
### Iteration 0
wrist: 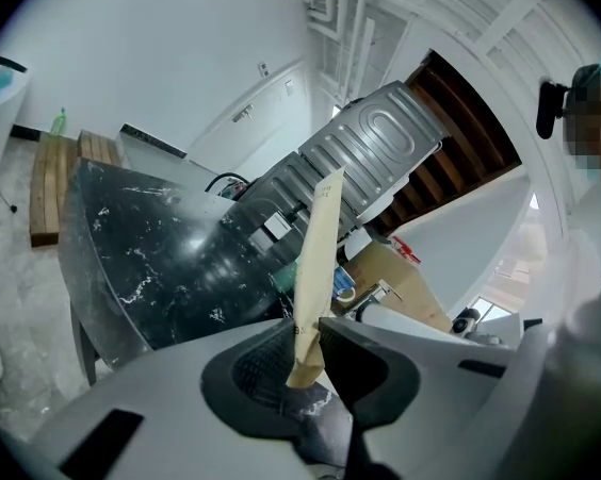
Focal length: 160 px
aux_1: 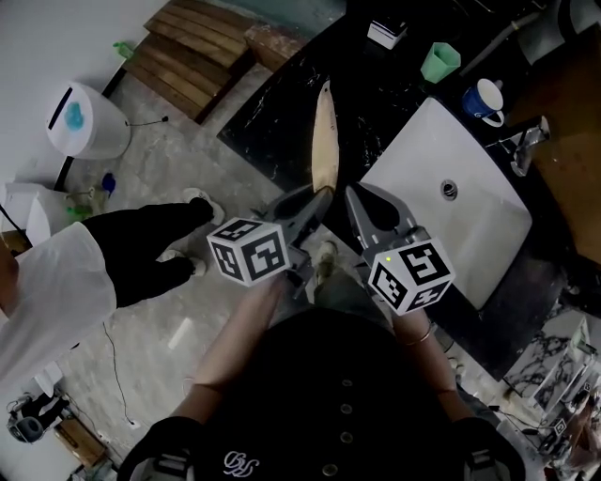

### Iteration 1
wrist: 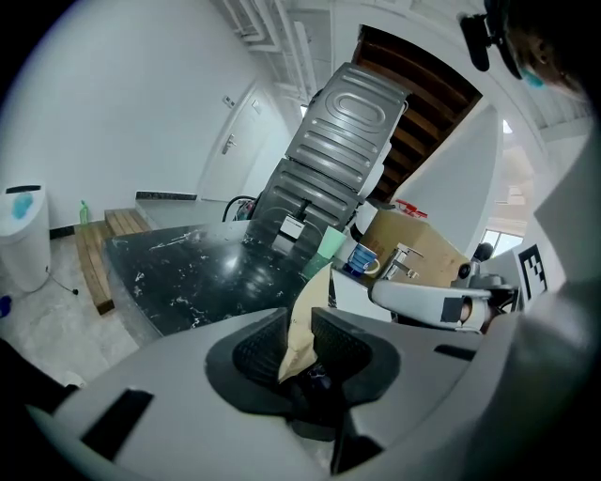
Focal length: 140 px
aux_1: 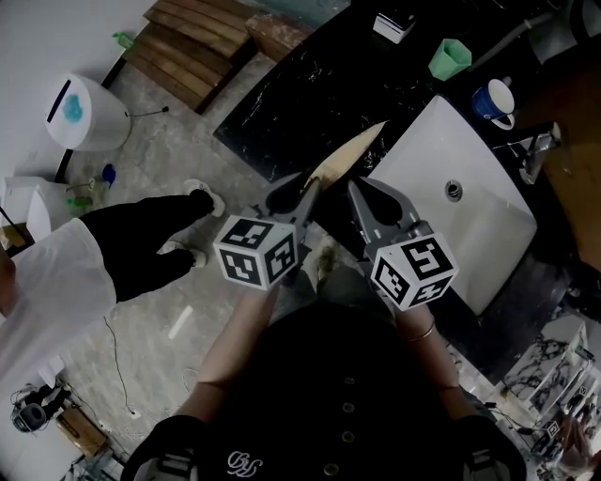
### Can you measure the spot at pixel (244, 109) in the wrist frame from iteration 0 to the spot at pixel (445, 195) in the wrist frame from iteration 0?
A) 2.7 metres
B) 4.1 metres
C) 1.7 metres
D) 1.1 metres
A

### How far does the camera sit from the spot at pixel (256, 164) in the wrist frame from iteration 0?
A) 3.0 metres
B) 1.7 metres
A

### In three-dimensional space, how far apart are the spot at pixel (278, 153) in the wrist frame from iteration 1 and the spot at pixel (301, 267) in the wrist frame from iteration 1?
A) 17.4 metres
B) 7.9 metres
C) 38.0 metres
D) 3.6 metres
D

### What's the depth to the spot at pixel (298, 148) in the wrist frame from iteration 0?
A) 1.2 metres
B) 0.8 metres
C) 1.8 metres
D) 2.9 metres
B

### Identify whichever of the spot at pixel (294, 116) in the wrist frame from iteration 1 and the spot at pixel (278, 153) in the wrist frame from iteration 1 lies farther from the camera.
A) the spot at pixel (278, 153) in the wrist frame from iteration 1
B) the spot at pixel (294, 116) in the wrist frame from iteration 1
A

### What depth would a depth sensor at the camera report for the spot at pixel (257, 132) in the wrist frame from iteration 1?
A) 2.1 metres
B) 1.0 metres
A

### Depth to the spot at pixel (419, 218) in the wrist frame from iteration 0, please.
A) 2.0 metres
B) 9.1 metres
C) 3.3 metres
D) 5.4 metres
A

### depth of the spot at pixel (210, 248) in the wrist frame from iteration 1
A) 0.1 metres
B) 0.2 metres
B

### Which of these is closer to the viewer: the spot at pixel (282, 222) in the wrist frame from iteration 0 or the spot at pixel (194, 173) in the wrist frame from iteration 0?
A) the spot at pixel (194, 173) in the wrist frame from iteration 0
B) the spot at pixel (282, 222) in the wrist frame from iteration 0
B

